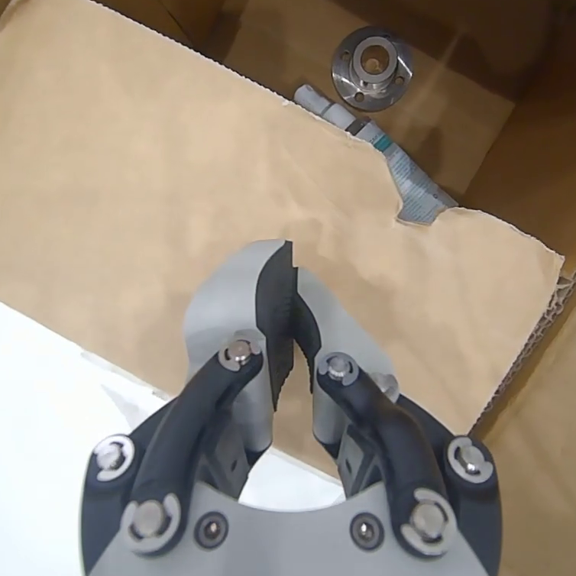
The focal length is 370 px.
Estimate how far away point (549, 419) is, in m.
0.12
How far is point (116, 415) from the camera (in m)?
0.33
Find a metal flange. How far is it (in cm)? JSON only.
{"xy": [372, 69], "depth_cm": 25.2}
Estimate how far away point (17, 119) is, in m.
0.13
